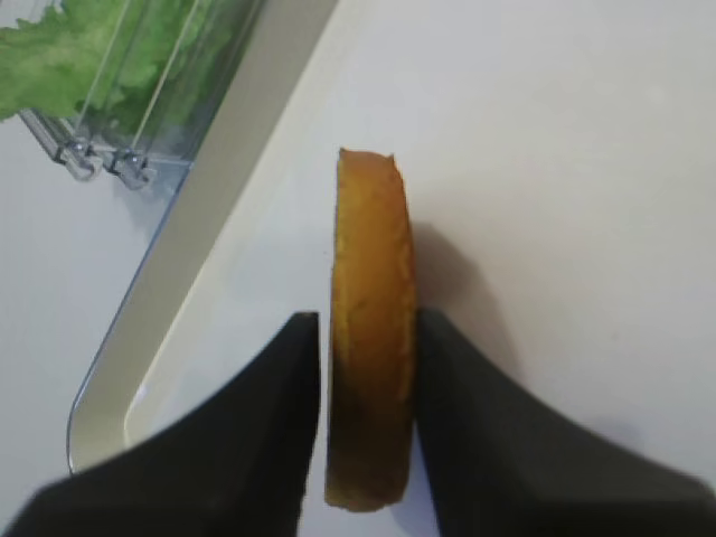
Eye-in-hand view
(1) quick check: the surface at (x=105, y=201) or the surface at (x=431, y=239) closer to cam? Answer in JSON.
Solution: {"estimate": "surface at (x=431, y=239)"}
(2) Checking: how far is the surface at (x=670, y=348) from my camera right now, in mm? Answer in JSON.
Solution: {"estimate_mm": 152}
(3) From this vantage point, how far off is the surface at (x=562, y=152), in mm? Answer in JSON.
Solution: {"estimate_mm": 173}
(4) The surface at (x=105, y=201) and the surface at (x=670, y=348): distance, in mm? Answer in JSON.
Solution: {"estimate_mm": 301}
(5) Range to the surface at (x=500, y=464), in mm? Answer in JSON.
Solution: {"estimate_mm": 61}
